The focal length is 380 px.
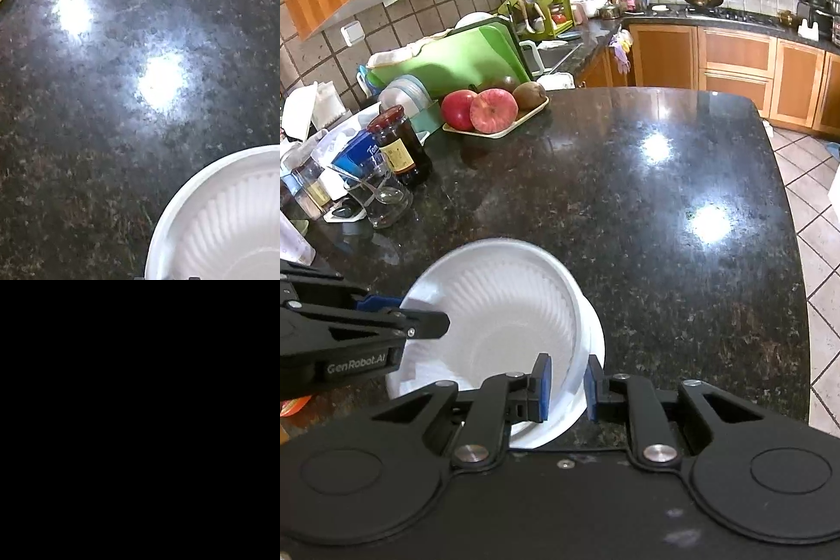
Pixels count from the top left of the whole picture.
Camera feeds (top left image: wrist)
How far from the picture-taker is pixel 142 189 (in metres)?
0.270

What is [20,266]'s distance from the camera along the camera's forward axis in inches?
9.42

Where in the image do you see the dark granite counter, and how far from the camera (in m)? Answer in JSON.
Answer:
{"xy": [75, 132], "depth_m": 0.306}

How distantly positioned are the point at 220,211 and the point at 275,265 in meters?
0.042

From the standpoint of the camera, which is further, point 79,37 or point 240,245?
point 79,37

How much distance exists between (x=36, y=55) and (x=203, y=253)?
284 mm

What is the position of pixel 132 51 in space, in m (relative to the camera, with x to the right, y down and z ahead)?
(-0.008, -0.086, 0.362)

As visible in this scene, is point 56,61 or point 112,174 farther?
point 56,61

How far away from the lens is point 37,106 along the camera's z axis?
32.6 cm

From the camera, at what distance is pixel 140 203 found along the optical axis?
26.3 centimetres

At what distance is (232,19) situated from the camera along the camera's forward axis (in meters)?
0.391

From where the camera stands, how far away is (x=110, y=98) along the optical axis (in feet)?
1.071

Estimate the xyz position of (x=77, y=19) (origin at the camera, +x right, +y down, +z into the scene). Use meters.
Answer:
(-0.070, -0.135, 0.404)

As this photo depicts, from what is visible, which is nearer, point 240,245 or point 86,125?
point 240,245

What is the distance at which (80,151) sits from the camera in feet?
0.965

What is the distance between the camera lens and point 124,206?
263 millimetres

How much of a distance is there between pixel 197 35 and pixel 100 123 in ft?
0.474

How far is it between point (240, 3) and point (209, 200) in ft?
1.066
